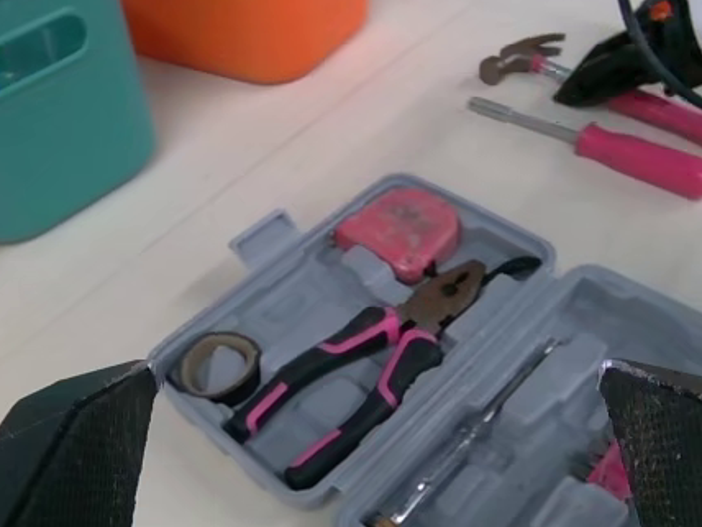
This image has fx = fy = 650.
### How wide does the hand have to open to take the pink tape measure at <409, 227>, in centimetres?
5.7 centimetres

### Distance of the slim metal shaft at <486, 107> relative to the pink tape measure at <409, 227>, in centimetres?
15.5 centimetres

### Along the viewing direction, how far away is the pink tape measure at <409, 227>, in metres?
0.361 metres

